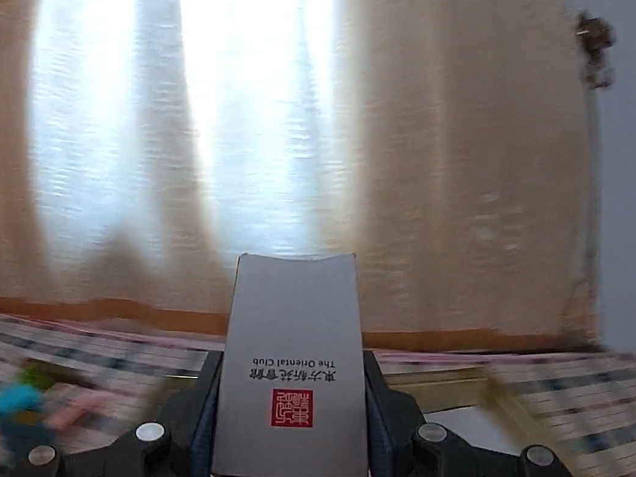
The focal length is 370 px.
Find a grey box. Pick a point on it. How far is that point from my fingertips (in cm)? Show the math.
Where the fingertips would meet: pixel (290, 367), depth ≈ 12.9 cm
Grey box: pixel (293, 363), depth ≈ 10.3 cm
Ahead = object depth - fingertip depth = 10.3 - 12.9 = -2.6 cm
Right of the fingertips ≈ 0.1 cm
Down from the fingertips ≈ -0.9 cm
Distance = √(ahead² + right² + down²) = √((-2.6)² + 0.1² + (-0.9)²) = 2.8 cm
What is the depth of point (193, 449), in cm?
7.4
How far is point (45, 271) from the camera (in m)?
0.475
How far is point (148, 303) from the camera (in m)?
0.481
